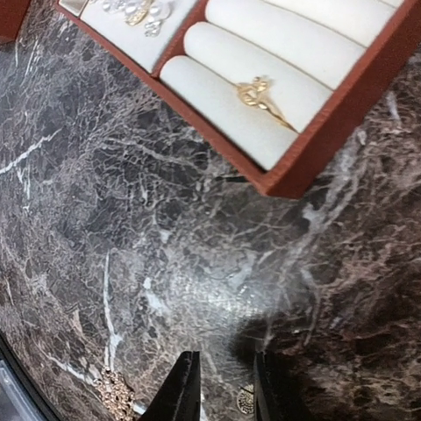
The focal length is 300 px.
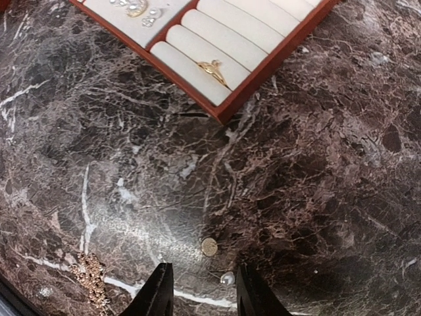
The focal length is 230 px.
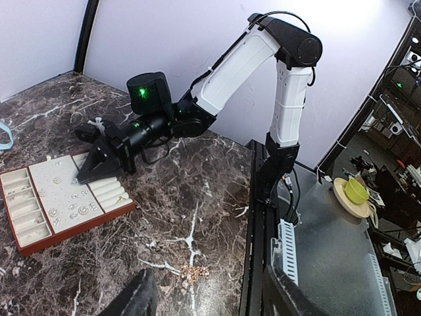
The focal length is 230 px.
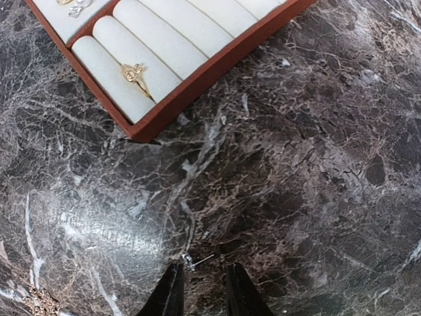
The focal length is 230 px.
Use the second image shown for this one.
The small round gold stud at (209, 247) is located 35 mm from the end effector's fingertips.
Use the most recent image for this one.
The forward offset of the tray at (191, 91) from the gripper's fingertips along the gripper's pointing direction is 32 mm.
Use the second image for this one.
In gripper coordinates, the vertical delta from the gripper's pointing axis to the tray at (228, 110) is 60 mm up.
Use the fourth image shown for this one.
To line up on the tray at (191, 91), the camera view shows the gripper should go up.
